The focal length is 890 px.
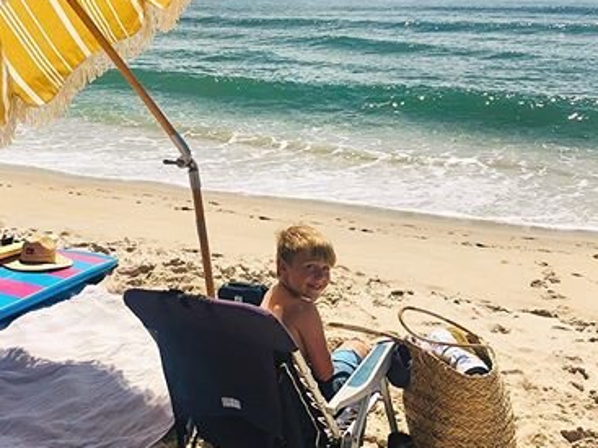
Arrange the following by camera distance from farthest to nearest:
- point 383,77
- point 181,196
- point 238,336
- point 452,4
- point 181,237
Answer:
point 452,4
point 383,77
point 181,196
point 181,237
point 238,336

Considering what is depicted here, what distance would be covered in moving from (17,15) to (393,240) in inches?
166

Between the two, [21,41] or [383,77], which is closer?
[21,41]

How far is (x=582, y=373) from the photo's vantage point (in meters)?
4.92

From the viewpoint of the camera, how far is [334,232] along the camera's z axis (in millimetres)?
8134

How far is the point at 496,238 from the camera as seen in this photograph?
8.15 m

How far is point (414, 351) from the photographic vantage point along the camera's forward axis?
12.5ft

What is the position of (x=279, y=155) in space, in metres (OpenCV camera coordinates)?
(-0.27, -0.94, 12.15)

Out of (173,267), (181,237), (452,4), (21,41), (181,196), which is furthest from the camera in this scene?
(452,4)

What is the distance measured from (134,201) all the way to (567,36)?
25.3 meters

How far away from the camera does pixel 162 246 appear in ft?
22.9

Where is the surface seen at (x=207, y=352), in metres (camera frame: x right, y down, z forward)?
(-0.34, 0.47, 3.26)

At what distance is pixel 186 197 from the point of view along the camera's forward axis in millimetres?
9256

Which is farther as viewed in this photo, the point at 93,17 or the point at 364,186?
the point at 364,186

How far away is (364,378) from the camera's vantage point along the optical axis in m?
3.45

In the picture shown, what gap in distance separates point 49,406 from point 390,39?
87.3 ft

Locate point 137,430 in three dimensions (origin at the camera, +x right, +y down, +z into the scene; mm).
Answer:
(-732, 939, 4005)

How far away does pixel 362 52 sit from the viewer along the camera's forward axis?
2623cm

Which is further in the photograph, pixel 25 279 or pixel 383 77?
pixel 383 77

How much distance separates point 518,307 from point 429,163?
558 centimetres

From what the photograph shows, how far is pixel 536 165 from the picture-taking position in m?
11.7

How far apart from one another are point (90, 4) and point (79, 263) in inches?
67.4

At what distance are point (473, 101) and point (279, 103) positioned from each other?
3.73 meters
